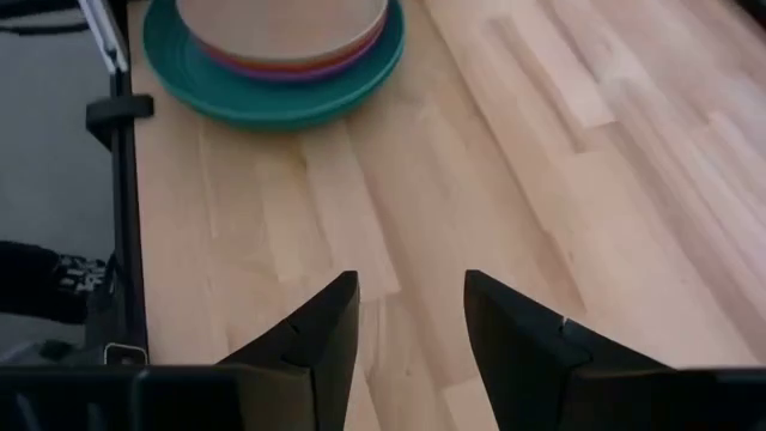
**Question:** Is the gripper currently to the right of the teal plate @ (x=251, y=103), so that it must move left?
[A] No
[B] Yes
**Answer:** [B] Yes

**Question:** The beige plate @ (x=241, y=29) — left of the gripper or not?
[A] No
[B] Yes
**Answer:** [B] Yes

**Question:** In image space from the wrist cam, does the gripper go up or down toward the beige plate @ (x=241, y=29)?
[A] up
[B] down
**Answer:** [A] up

**Question:** How far forward, along the gripper's axis, is the teal plate @ (x=251, y=103) from the tips of the jaws?
[A] 57.8 centimetres
[B] 29.5 centimetres
[C] 15.1 centimetres
**Answer:** [B] 29.5 centimetres

**Question:** Estimate the distance between the camera and the beige plate @ (x=241, y=29).
[A] 39.4 centimetres
[B] 19.5 centimetres
**Answer:** [A] 39.4 centimetres

